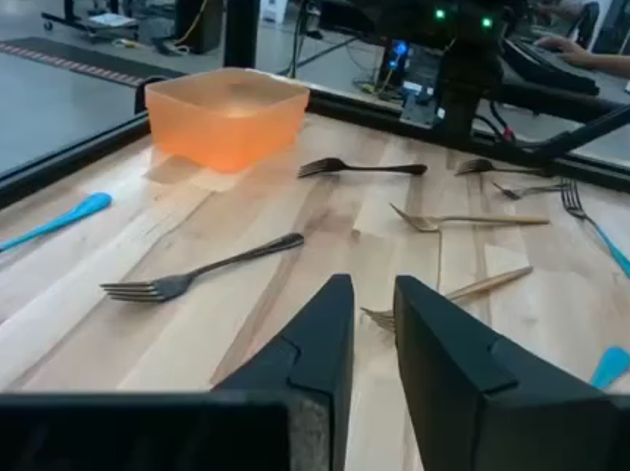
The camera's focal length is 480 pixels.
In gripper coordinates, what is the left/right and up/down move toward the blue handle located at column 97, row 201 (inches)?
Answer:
left by 8, down by 3
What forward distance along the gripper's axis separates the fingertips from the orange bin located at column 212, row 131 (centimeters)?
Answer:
41
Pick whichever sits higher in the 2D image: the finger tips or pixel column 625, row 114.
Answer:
pixel column 625, row 114
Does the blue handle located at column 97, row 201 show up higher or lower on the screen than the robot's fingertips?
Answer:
higher
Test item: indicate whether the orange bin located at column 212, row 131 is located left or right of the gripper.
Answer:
left
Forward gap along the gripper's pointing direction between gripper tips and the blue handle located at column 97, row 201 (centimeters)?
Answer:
29
